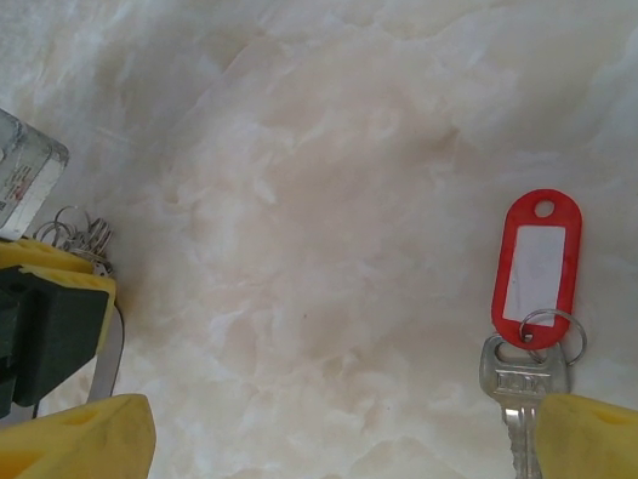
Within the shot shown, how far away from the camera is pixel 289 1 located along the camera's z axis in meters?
0.239

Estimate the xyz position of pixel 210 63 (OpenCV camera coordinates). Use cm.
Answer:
(-6.0, -9.8, 26.8)

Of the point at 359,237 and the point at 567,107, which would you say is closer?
the point at 567,107

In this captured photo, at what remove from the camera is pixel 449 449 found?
14.5 centimetres

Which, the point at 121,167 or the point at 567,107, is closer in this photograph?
the point at 567,107

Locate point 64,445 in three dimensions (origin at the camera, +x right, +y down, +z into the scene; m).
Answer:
(-0.038, 0.031, 0.073)

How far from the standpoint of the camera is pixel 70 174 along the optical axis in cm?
34.0

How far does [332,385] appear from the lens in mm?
175

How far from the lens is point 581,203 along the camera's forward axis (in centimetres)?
13.8

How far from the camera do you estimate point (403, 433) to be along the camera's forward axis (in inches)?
6.11

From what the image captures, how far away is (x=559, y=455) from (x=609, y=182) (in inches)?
3.38

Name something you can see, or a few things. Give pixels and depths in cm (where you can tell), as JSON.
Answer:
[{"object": "bench", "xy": [319, 125], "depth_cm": 20.8}, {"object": "red plastic tag", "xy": [539, 267], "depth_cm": 14.0}, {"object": "key", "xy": [516, 403], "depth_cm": 13.6}, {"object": "small wire ring", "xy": [554, 332]}, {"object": "keyring", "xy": [75, 233]}]

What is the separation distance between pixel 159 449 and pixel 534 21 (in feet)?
0.774

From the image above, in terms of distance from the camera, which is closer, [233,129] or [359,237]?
[359,237]

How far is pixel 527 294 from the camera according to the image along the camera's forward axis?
140 mm

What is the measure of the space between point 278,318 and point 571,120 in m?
0.130

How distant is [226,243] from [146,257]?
62 mm

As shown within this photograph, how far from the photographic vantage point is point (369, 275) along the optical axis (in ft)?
0.578
